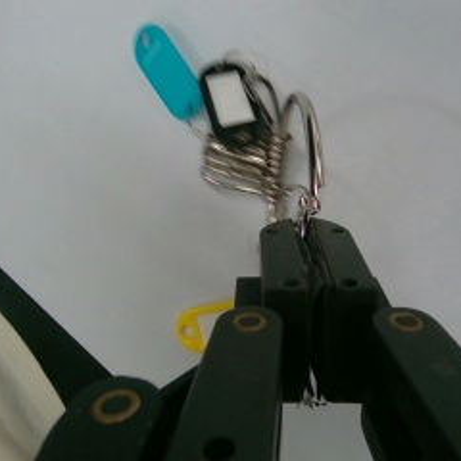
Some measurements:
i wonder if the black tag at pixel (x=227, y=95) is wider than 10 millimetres yes
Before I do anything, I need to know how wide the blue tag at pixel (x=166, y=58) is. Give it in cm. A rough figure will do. 2 centimetres
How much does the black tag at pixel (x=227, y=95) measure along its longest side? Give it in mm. 36 millimetres
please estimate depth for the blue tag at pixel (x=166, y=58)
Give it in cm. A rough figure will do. 19 centimetres
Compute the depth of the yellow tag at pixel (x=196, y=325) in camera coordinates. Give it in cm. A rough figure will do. 20 centimetres
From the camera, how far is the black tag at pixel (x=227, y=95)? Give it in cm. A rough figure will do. 18 centimetres
